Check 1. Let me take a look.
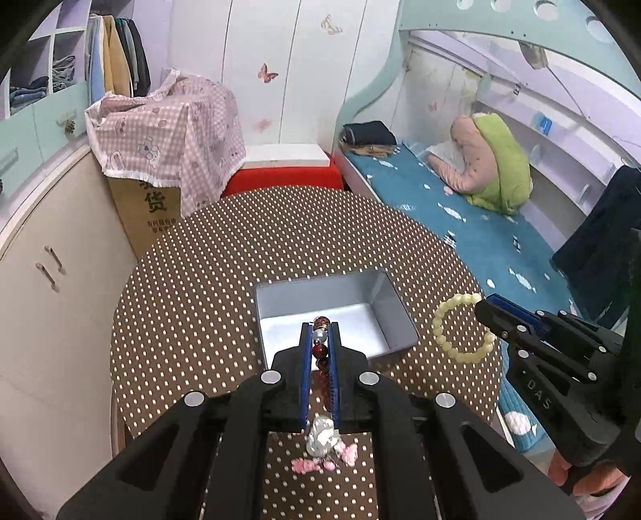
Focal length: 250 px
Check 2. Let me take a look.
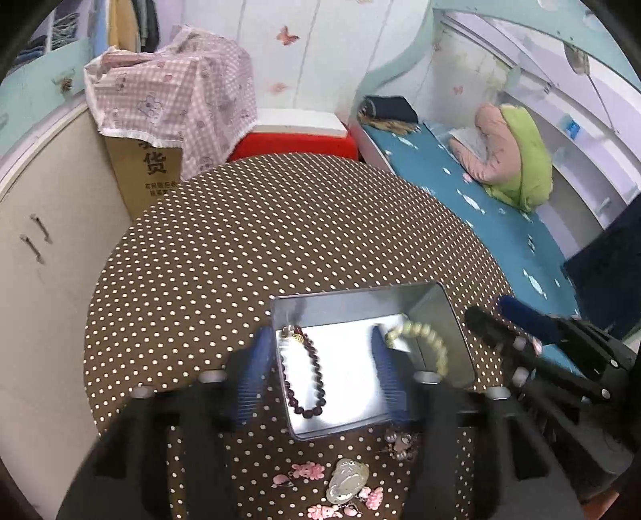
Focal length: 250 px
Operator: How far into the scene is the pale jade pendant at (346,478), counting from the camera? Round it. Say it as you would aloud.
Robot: fourteen centimetres
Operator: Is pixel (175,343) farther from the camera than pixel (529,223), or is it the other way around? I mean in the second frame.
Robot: pixel (529,223)
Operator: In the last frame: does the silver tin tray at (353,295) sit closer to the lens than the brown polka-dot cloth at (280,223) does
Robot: yes
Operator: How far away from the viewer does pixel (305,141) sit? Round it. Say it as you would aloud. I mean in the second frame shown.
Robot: one hundred nineteen centimetres
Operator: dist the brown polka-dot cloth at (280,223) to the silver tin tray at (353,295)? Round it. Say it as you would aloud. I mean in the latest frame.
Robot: fifteen centimetres
